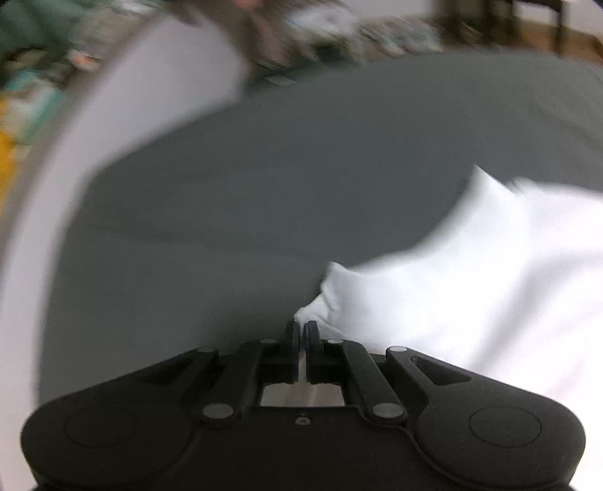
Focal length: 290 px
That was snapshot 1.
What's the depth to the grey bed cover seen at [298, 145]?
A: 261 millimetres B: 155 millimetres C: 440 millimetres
A: 261 millimetres
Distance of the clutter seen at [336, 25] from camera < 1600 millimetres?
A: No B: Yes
B: Yes
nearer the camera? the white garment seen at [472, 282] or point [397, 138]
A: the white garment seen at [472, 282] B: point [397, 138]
A: the white garment seen at [472, 282]
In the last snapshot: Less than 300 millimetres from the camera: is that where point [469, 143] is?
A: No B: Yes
B: Yes
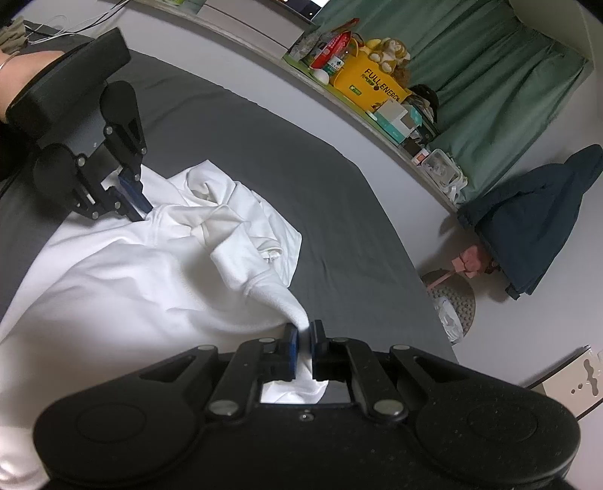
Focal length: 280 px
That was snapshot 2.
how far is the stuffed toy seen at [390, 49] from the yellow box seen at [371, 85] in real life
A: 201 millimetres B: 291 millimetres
A: 201 millimetres
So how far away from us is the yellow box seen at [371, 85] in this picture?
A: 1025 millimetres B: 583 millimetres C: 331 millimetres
A: 1025 millimetres
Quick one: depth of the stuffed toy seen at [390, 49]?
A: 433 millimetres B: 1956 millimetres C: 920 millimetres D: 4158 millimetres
C: 920 millimetres
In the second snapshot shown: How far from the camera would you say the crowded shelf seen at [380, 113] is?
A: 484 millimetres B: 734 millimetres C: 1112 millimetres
C: 1112 millimetres
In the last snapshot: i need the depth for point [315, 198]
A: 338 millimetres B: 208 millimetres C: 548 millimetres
C: 548 millimetres
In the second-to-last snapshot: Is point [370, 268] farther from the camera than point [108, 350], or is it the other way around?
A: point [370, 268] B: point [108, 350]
B: point [108, 350]
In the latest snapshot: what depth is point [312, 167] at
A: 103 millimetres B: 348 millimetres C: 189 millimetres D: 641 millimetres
D: 641 millimetres
